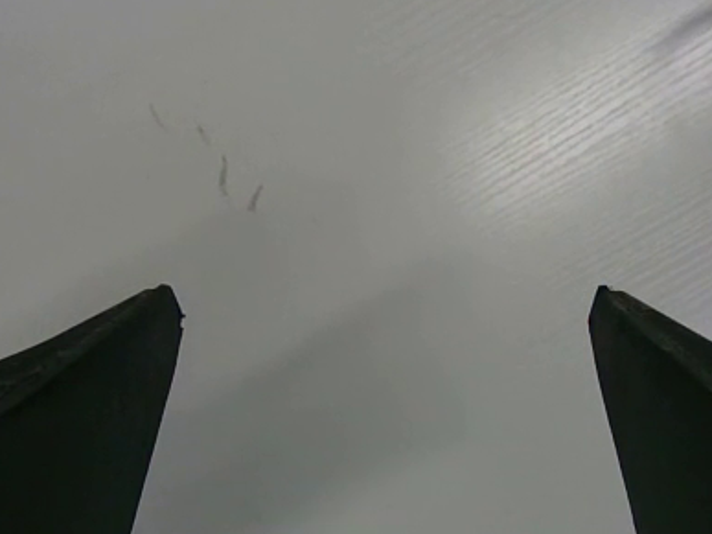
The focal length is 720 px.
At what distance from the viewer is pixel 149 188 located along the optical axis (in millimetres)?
327

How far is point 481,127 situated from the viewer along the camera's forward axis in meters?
0.316

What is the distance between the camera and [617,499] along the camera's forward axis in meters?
0.326

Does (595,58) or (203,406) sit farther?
(203,406)

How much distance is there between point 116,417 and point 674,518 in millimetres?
89

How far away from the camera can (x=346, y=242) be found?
32.4 centimetres

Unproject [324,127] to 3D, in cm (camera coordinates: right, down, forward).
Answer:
(-1.4, -6.2, 32.0)

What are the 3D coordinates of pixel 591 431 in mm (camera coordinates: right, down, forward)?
(107, 74, 324)

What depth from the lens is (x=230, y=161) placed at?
32.4 cm

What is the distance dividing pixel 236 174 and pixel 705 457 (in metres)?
0.261

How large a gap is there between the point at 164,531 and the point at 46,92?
203 mm

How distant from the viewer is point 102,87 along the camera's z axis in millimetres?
325

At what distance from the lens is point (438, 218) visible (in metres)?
0.321

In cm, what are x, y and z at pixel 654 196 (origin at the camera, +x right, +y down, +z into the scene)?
(13.5, -3.2, 31.4)

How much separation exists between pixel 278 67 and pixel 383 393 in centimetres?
15.3

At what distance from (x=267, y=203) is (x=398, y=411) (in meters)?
0.110

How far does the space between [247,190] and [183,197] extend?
29 mm

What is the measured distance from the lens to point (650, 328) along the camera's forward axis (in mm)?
114

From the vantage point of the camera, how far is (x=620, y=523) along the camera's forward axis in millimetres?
327
